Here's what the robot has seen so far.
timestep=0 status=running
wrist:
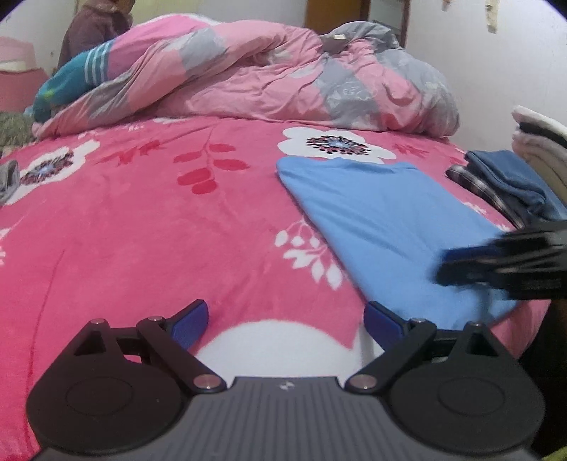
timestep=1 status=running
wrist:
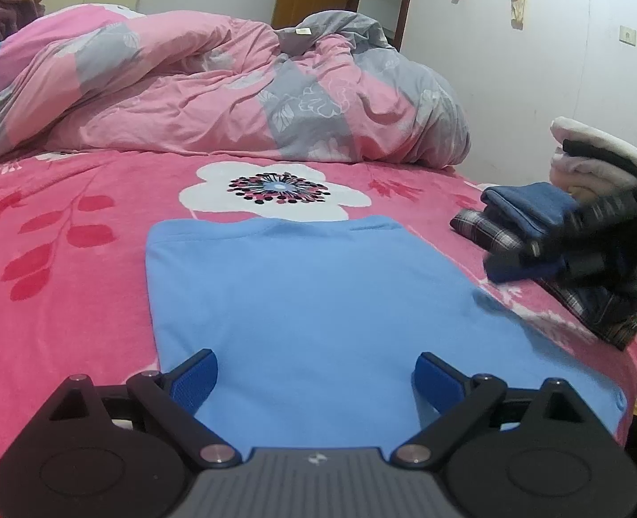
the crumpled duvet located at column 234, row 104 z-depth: 529 mm
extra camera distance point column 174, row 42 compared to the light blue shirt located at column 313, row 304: 353 mm
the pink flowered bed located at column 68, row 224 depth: 250 mm
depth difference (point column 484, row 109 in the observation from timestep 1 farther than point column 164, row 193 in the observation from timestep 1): 1113 mm
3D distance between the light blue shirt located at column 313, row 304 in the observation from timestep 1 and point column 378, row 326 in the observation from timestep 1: 40 mm
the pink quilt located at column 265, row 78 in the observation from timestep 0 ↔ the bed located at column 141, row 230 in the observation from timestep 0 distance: 611 mm
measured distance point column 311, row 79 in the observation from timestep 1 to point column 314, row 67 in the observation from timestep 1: 111 mm
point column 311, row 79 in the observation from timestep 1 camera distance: 606 mm
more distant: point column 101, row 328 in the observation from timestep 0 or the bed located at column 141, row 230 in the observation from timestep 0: the bed located at column 141, row 230 in the observation from timestep 0
